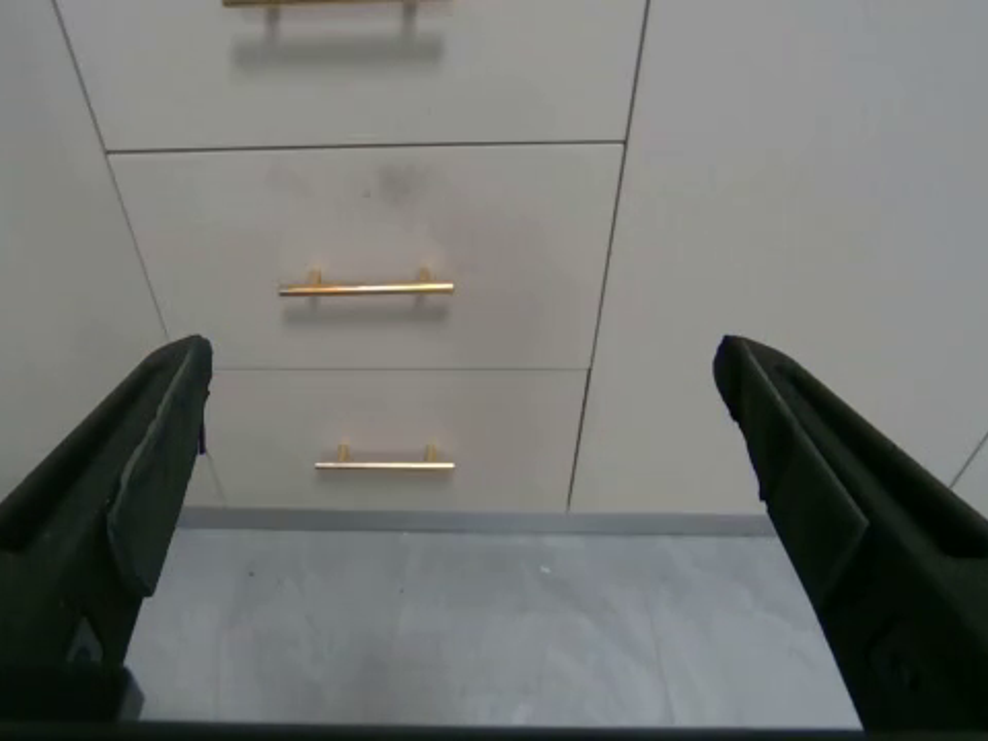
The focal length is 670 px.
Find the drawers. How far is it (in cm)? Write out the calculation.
Location: (369, 227)
Edge pixels: (149, 258), (602, 258)
Apparent span = 602 - 149 = 453 px
Physical span ≈ 39.5 cm
Depth = focal length · physical span / apparent span = 670 · 39.5 / 453 = 58.4 cm
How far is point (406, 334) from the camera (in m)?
0.640
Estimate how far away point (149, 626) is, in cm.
81.2
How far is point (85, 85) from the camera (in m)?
0.492
